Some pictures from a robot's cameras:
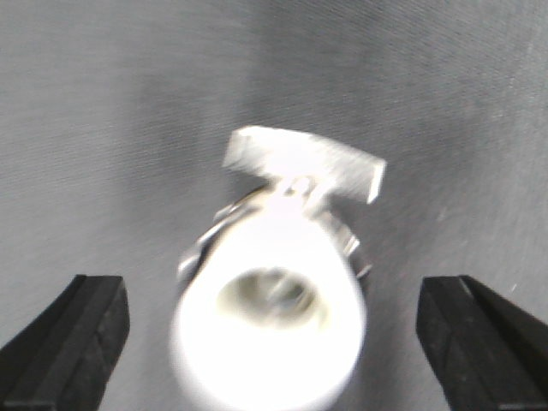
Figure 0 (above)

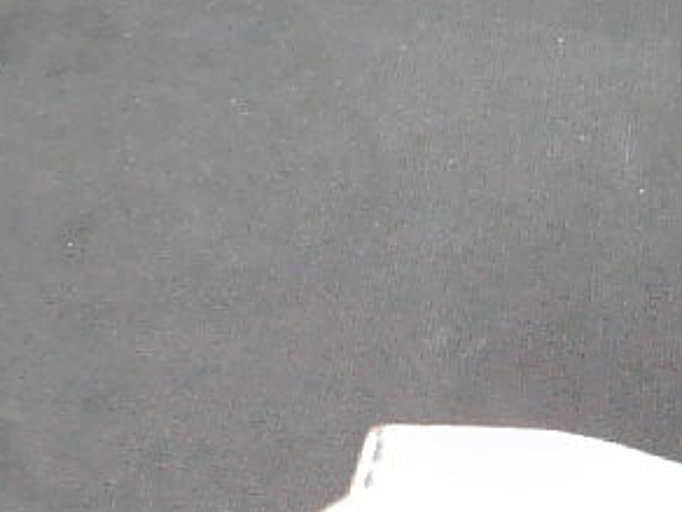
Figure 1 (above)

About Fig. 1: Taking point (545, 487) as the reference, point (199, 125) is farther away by four hundred ninety-one millimetres.
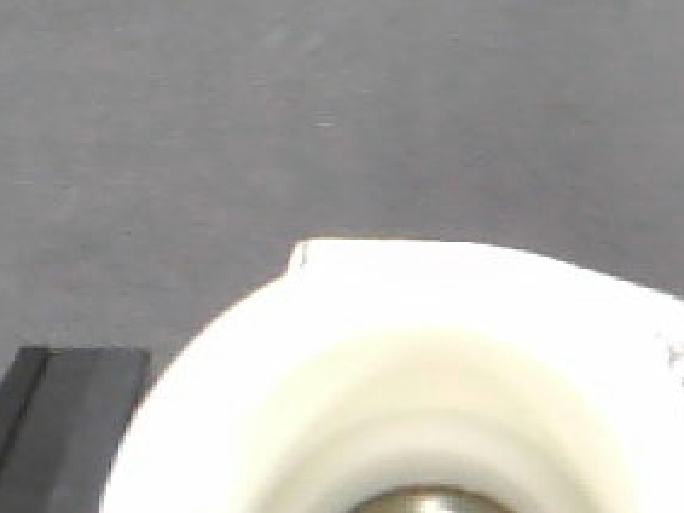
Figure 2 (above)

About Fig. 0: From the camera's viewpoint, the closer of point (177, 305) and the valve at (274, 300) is the valve at (274, 300).
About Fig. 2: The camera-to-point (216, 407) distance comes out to ninety-eight millimetres.
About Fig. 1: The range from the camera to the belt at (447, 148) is five hundred seventy-one millimetres.
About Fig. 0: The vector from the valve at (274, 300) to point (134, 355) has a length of eighty-seven millimetres.
